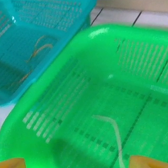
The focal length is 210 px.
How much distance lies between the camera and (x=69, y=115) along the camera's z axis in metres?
0.353

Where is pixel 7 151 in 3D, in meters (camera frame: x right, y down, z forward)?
(-0.100, 0.087, 0.261)

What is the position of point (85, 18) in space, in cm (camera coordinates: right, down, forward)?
(0.2, -10.9, 35.1)

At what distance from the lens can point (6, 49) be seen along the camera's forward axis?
55.8cm

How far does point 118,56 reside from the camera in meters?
0.346

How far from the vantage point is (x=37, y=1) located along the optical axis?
19.29 inches

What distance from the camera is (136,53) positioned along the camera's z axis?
319mm

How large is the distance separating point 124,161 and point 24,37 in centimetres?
41.6

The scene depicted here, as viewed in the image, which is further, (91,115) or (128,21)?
(128,21)

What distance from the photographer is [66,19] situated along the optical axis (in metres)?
0.471

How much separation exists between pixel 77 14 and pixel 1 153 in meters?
0.304

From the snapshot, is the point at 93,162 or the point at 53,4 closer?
the point at 93,162

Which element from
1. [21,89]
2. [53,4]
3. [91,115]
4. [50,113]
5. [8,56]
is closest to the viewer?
[21,89]

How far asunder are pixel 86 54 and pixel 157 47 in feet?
0.366

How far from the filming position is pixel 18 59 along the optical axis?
0.513 metres

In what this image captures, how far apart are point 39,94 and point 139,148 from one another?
16.5cm

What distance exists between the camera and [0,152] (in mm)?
257

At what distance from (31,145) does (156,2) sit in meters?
0.361

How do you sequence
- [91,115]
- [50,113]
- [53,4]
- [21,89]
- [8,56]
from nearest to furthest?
[21,89], [50,113], [91,115], [53,4], [8,56]

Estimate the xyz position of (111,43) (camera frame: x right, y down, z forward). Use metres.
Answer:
(0.042, -0.064, 0.333)

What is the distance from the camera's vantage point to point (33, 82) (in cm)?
30.3

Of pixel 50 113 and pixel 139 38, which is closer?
pixel 139 38

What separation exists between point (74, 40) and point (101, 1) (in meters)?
0.223
